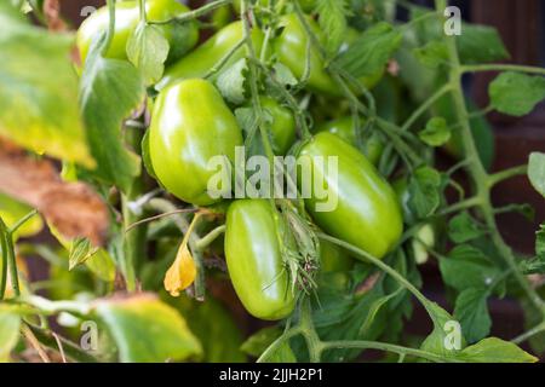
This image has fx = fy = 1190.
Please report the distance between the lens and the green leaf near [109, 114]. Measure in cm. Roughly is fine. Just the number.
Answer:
57
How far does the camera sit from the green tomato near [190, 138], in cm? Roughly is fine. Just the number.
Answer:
65
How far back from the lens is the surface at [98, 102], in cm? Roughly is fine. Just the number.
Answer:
57
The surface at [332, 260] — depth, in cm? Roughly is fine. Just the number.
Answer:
74
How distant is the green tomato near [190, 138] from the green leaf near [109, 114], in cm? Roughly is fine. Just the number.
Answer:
9
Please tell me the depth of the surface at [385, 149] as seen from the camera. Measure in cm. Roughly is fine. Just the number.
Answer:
78
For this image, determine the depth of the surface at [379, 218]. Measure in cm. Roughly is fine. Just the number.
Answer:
70
